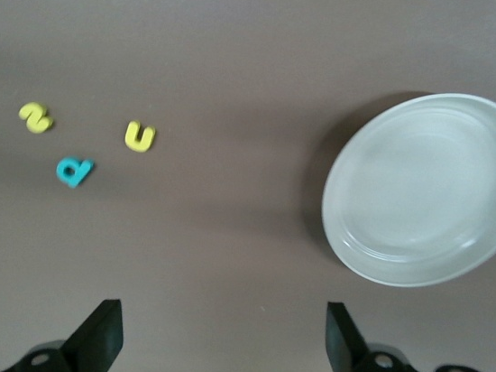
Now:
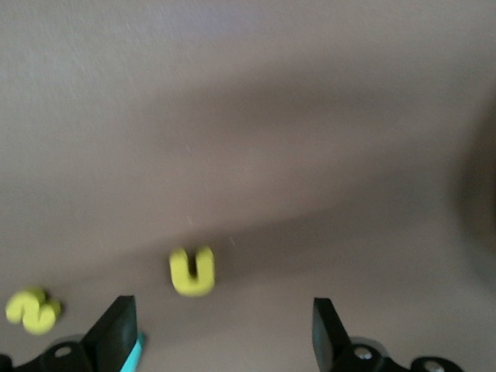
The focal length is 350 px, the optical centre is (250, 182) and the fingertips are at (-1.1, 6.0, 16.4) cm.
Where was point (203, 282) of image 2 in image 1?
[142, 144]
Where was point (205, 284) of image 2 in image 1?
[143, 146]
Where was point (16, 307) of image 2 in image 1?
[28, 110]
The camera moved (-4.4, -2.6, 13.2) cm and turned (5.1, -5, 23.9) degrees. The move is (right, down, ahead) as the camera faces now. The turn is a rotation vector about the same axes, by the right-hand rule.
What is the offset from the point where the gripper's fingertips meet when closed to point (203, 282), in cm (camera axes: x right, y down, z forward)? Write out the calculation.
Same point in image 1: (142, 144)
Lens distortion: small
Without the rotation = (142, 144) rotated by (-5.1, 5, -23.9) degrees = (174, 215)
Shift in y = 215 - 282 = -67 px
Pixels from centre = 215 - 182 = 33 px
Depth = (focal length * move down - pixels from centre * move ahead) / shift = (350 * (-2.6) - 33 * 13.2) / (-67) = (-910 - 435.6) / (-67) = -1345.6 / (-67) = 20.1 cm
Right of the camera = (x - centre x) * depth / focal length = (203 - 250) * 20.1 / 350 = -2.7 cm
Down from the camera = (y - centre y) * depth / focal length = (282 - 182) * 20.1 / 350 = 5.7 cm
From the fingertips = (right, down, depth) - fingertips = (-2.7, 5.7, 20.1) - (-1.1, 6.0, 16.4) = (-1.6, -0.3, 3.7) cm
Between the fingers? no
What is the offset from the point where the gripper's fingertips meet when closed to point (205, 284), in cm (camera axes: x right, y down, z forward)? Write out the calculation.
Same point in image 1: (143, 146)
Lens distortion: small
Without the rotation = (143, 146) rotated by (-5.1, 5, -23.9) degrees = (176, 216)
Shift in y = 216 - 284 = -68 px
Pixels from centre = 216 - 182 = 34 px
Depth = (focal length * move down - pixels from centre * move ahead) / shift = (350 * (-2.6) - 34 * 13.2) / (-68) = (-910 - 448.8) / (-68) = -1358.8 / (-68) = 20.0 cm
Right of the camera = (x - centre x) * depth / focal length = (205 - 250) * 20.0 / 350 = -2.6 cm
Down from the camera = (y - centre y) * depth / focal length = (284 - 182) * 20.0 / 350 = 5.8 cm
From the fingertips = (right, down, depth) - fingertips = (-2.6, 5.8, 20.0) - (-1.1, 6.0, 16.4) = (-1.5, -0.2, 3.6) cm
Between the fingers? no
